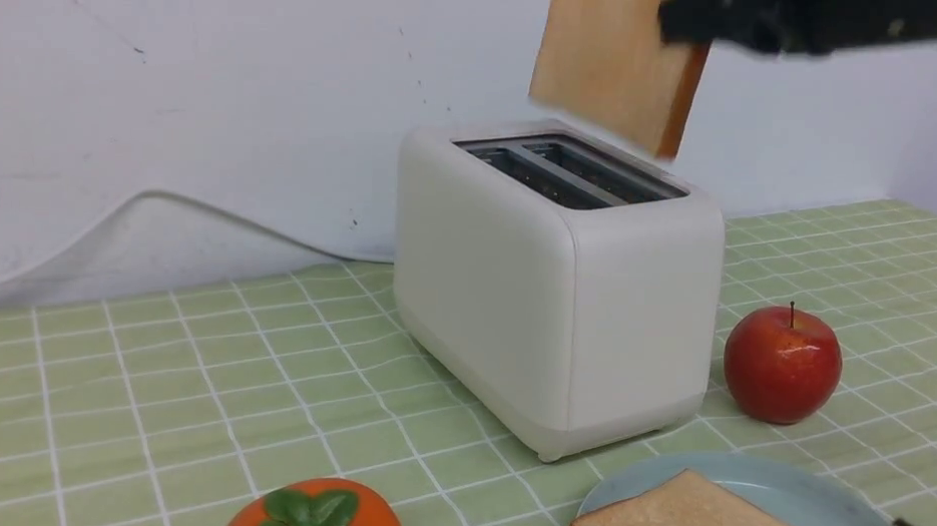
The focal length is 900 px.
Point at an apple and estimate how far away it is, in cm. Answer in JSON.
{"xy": [785, 362], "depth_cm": 60.1}
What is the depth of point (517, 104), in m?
0.842
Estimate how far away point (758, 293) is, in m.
0.849
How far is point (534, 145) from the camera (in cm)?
62.7
